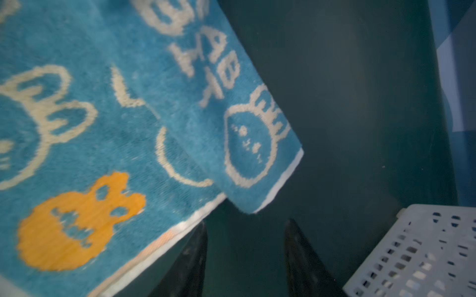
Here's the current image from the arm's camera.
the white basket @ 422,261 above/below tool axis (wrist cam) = 3.0 inches down
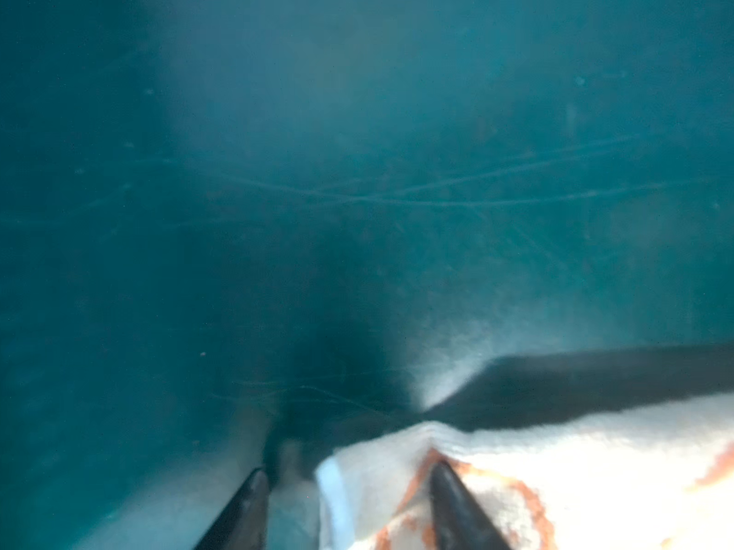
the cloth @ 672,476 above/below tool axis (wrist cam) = 0.3 inches up
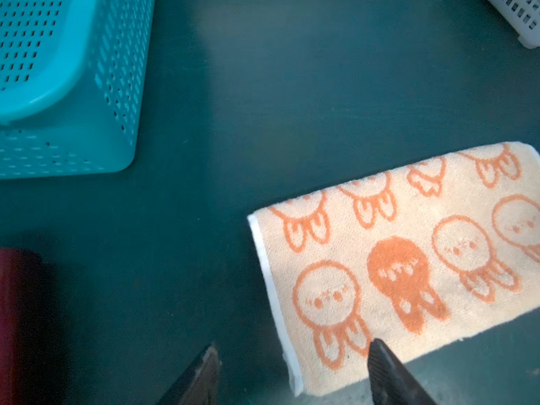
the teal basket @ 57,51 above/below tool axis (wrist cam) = 4.1 inches up
